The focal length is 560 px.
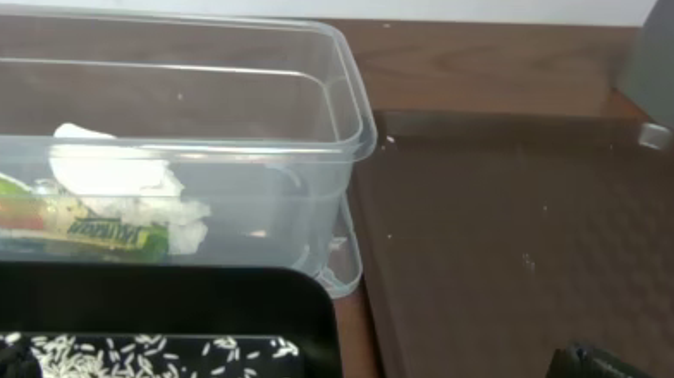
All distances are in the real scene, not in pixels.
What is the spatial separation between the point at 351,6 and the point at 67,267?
0.44 meters

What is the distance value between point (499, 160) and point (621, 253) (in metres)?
0.10

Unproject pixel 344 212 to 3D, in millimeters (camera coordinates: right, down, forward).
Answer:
(4, 14, 343)

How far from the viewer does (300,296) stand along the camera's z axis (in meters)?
0.26

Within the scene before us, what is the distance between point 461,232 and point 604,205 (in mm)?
116

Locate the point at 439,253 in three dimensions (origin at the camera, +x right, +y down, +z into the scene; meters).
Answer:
(0.060, 0.038, 0.338)

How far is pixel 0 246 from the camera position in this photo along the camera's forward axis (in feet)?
0.83

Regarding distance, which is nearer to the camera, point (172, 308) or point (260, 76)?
point (172, 308)

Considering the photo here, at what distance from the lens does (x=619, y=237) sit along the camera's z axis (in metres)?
0.37

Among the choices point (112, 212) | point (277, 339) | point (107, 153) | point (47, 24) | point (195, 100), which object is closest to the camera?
point (107, 153)

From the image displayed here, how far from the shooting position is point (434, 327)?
0.29m

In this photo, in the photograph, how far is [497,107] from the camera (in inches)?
19.50

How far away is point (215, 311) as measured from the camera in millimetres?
262

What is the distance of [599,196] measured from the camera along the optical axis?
0.41m

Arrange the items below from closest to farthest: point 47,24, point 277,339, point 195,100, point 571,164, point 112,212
point 112,212
point 277,339
point 47,24
point 195,100
point 571,164

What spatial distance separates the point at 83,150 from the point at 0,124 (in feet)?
0.54

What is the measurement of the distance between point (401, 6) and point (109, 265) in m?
0.46

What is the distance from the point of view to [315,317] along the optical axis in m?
0.26

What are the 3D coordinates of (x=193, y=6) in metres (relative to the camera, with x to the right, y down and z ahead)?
(-0.147, -0.186, 0.554)

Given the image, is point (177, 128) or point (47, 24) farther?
point (177, 128)

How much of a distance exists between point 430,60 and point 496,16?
143mm

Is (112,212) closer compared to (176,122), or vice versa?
(112,212)

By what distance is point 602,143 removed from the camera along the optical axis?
0.46m
